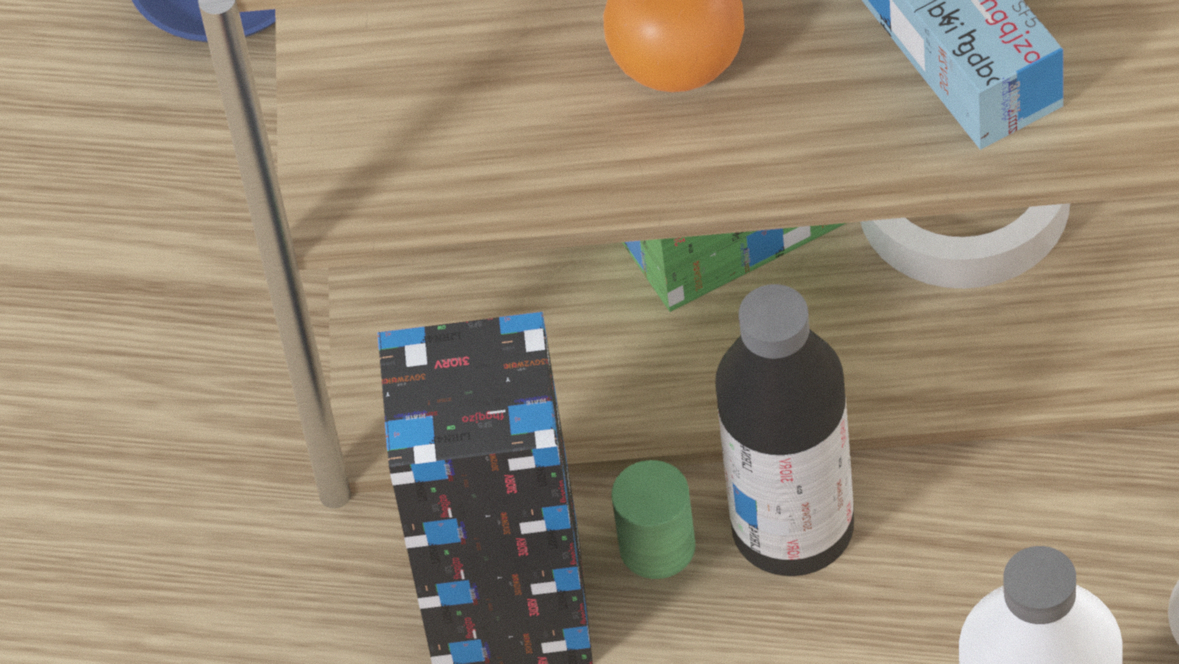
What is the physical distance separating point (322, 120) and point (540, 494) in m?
0.201

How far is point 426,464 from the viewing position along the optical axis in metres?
2.054

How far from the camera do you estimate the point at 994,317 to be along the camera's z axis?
2.281 metres

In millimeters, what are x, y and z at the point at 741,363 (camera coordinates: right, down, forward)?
(66, 14, 2114)

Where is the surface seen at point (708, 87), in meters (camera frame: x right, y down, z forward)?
(0.053, -0.108, 2.140)

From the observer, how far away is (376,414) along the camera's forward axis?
2.280m

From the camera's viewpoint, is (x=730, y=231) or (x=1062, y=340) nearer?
(x=730, y=231)

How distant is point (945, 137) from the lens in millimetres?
2114

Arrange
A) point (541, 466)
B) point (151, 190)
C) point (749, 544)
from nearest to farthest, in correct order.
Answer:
1. point (541, 466)
2. point (749, 544)
3. point (151, 190)

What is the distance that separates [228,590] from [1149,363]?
442mm

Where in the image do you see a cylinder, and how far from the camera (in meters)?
[653,519], 2.190 meters

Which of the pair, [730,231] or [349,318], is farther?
[349,318]

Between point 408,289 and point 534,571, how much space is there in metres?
0.232

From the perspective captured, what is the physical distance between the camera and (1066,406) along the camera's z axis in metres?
2.250

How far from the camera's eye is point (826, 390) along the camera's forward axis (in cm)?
212.2

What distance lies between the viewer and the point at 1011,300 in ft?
7.499

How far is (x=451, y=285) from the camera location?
2317mm

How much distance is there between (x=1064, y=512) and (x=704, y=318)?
198 millimetres
